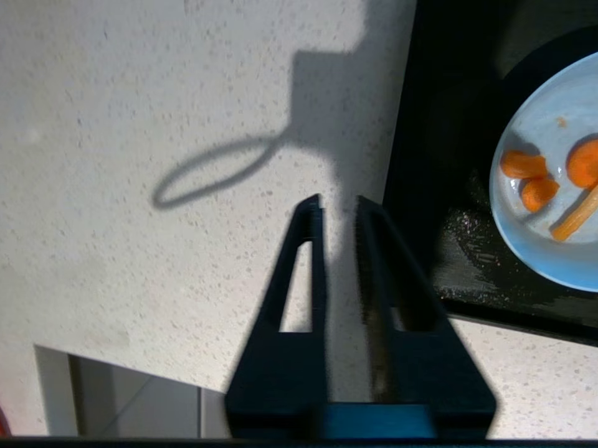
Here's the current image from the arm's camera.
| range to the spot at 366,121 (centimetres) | 26.7 |
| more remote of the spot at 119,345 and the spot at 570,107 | spot at 119,345 |
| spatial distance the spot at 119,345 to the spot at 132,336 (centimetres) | 1.9 |
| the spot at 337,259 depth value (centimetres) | 29.9 |
